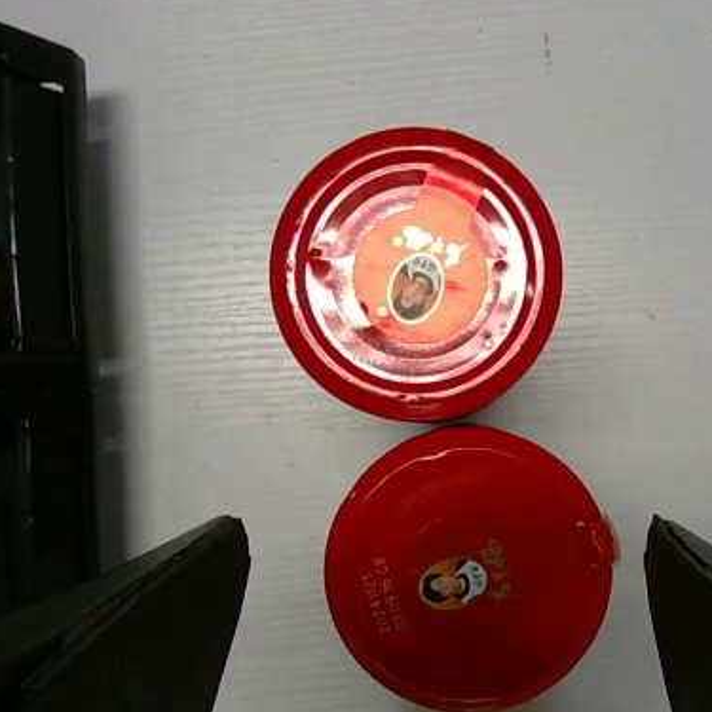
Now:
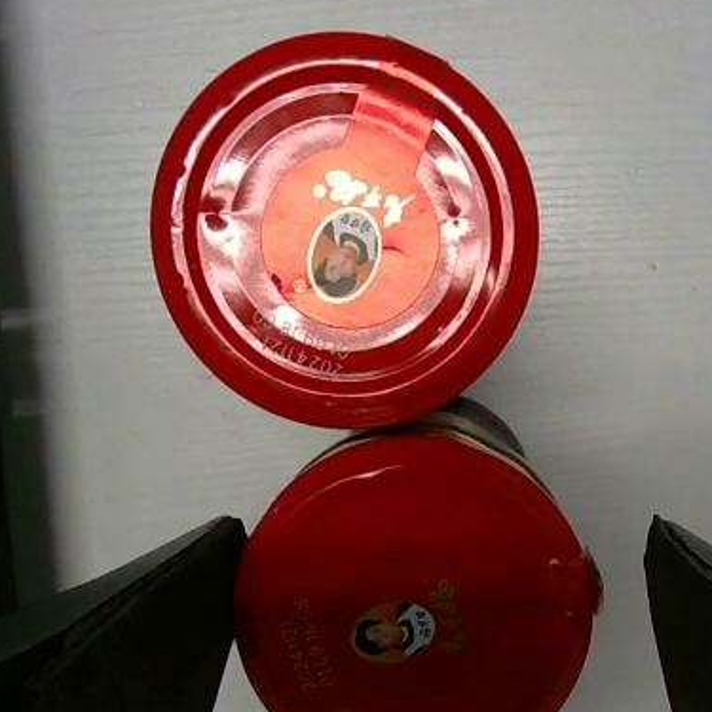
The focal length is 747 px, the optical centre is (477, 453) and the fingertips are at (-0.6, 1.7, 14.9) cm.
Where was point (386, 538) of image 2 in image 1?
[447, 506]
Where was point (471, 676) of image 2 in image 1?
[515, 620]
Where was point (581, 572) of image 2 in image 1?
[602, 531]
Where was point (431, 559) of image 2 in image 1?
[483, 523]
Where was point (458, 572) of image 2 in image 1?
[504, 533]
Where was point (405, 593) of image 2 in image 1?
[462, 551]
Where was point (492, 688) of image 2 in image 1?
[532, 629]
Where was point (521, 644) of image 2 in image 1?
[554, 592]
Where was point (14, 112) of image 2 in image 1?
[113, 197]
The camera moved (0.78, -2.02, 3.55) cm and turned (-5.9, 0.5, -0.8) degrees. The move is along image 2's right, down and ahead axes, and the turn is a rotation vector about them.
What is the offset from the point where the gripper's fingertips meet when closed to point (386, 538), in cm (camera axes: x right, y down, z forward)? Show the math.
Same point in image 1: (447, 506)
Lens distortion: small
Corrected for the turn = (447, 506) rotated by (5.9, -0.5, 0.8) degrees = (440, 429)
Parallax in y = 429 - 538 = -109 px
Pixels from centre = 429 - 453 = -24 px
Depth = (focal length · move down - pixels from centre · move ahead) / parallax = (747 · (-2.02) - (-24) · 3.55) / (-109) = (-1508.94 - (-85.2)) / (-109) = -1423.74 / (-109) = 13.1 cm
Right of the camera = (x - centre x) · depth / focal length = (386 - 477) · 13.1 / 747 = -1.6 cm
Down from the camera = (y - centre y) · depth / focal length = (538 - 453) · 13.1 / 747 = 1.5 cm
From the fingertips = (right, down, depth) - fingertips = (-1.6, 1.5, 13.1) - (-0.6, 1.7, 14.9) = (-1.0, -0.2, -1.8) cm
If I closed now, would that point be between the fingertips? maybe
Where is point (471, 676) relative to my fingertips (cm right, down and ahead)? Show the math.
Same point in image 1: (515, 620)
Lens distortion: small
Corrected for the turn = (515, 620) rotated by (5.9, -0.5, 0.8) degrees = (506, 541)
Parallax in y = 541 - 676 = -135 px
Pixels from centre = 541 - 453 = 88 px
Depth = (focal length · move down - pixels from centre · move ahead) / parallax = (747 · (-2.02) - 88 · 3.55) / (-135) = (-1508.94 - 312.4) / (-135) = -1821.34 / (-135) = 13.5 cm
Right of the camera = (x - centre x) · depth / focal length = (471 - 477) · 13.5 / 747 = -0.1 cm
Down from the camera = (y - centre y) · depth / focal length = (676 - 453) · 13.5 / 747 = 4.0 cm
From the fingertips = (right, down, depth) - fingertips = (-0.1, 4.0, 13.5) - (-0.6, 1.7, 14.9) = (0.5, 2.3, -1.4) cm
If I closed now, would that point be between the fingertips? maybe
